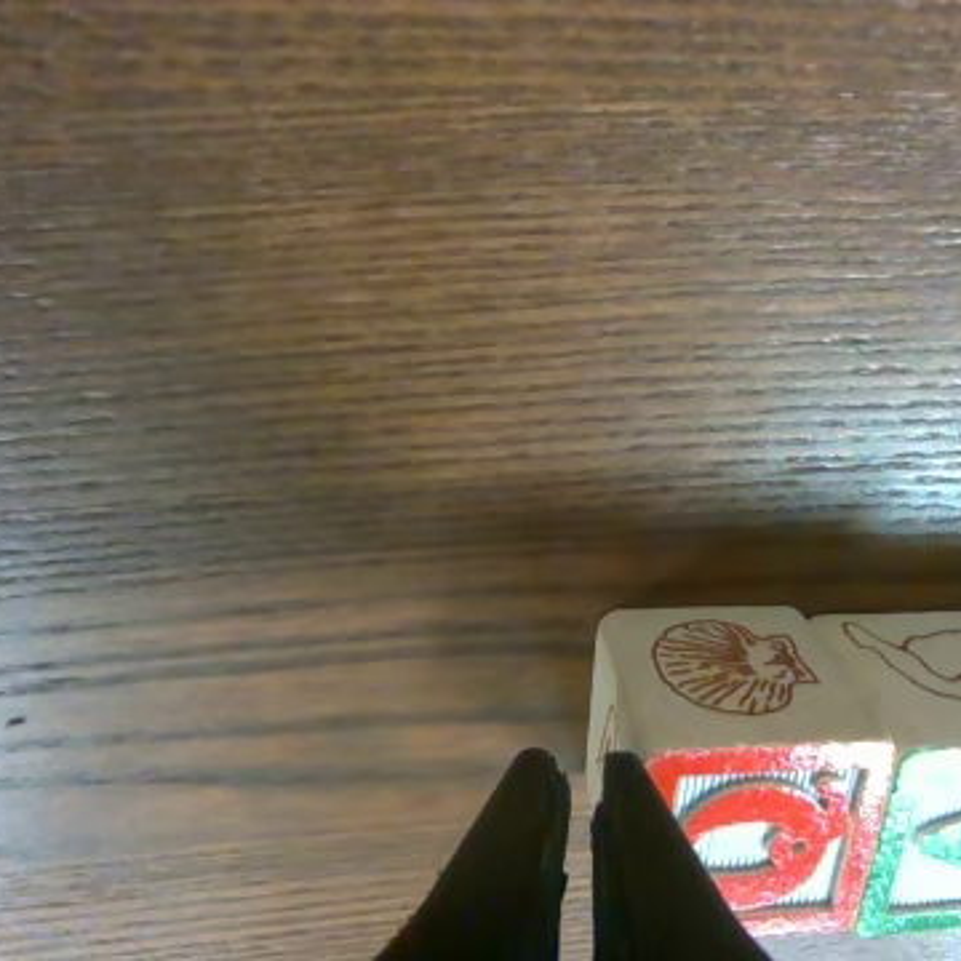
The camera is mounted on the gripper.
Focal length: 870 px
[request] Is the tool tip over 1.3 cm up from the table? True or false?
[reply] true
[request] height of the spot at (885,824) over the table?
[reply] 3.1 cm
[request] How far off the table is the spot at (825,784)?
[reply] 3.1 cm
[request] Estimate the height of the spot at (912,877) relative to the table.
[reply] 3.1 cm
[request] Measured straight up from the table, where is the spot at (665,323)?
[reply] 0.0 cm
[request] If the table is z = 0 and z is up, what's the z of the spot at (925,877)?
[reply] 3.1 cm
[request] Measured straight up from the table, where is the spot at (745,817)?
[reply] 3.1 cm
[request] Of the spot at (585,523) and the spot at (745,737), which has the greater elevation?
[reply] the spot at (745,737)
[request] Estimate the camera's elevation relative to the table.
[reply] 10.5 cm
